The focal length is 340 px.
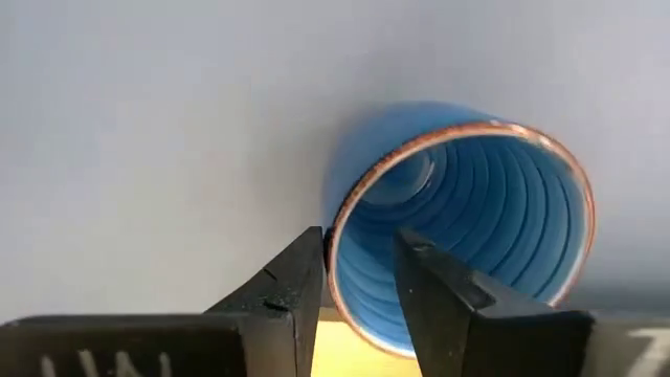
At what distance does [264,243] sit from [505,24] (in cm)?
19.5

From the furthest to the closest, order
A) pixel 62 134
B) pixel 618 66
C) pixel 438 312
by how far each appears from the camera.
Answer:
pixel 62 134 → pixel 618 66 → pixel 438 312

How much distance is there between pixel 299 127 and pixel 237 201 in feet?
0.21

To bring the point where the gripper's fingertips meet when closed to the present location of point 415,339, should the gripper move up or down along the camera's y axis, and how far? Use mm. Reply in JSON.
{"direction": "down", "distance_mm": 20}

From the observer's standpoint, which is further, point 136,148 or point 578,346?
point 136,148

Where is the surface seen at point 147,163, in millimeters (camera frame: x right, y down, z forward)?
(-119, -15, 215)

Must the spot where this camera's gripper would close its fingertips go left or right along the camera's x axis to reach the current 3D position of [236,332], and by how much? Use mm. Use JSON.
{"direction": "left", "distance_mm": 21}

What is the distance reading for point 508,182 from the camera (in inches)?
5.41

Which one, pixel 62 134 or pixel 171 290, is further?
pixel 171 290

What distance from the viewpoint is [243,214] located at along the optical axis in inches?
8.85

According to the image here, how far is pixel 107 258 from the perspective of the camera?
0.786ft

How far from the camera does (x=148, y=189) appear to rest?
0.22 meters

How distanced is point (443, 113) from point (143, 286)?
238 millimetres

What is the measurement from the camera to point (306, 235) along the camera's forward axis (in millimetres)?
98

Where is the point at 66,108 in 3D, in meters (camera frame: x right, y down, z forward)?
(-0.163, -0.048, 0.204)

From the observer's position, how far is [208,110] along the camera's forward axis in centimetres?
20.2

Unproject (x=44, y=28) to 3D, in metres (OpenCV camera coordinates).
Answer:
(-0.163, -0.090, 0.189)

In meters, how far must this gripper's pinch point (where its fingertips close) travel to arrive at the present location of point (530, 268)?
0.06

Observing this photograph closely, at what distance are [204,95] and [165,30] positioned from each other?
0.129ft

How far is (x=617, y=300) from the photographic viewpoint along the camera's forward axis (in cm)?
23.8

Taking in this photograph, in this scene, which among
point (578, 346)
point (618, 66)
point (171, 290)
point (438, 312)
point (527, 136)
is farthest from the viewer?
point (171, 290)

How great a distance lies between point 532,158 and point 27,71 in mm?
269

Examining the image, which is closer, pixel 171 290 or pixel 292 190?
pixel 292 190

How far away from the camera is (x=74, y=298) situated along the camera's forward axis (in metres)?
0.25

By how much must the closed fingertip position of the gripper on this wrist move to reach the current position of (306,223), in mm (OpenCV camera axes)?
(-30, 5, 117)

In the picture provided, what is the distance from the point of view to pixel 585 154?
204 millimetres

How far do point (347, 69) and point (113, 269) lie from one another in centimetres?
21.5
